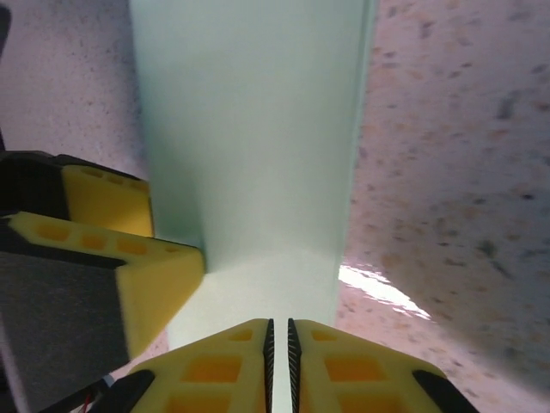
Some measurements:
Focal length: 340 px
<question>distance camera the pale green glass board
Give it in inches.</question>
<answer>Around 4.8 in.</answer>
